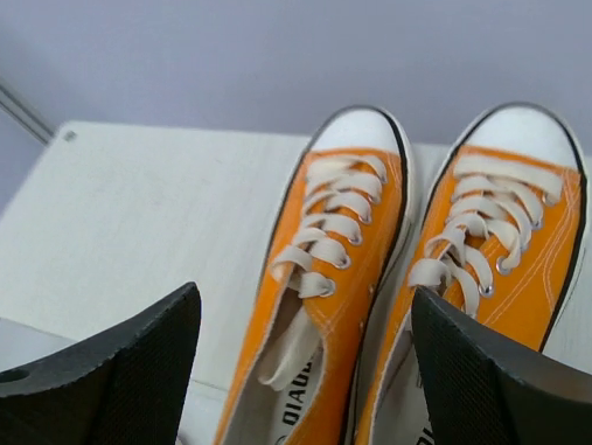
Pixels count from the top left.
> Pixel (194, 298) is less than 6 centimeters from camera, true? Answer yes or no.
No
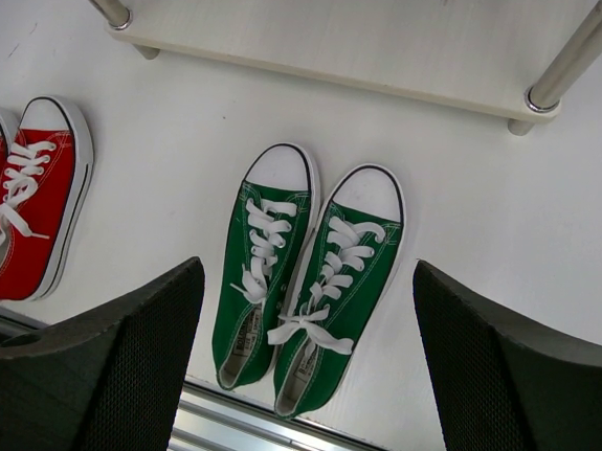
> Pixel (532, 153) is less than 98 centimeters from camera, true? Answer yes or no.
Yes
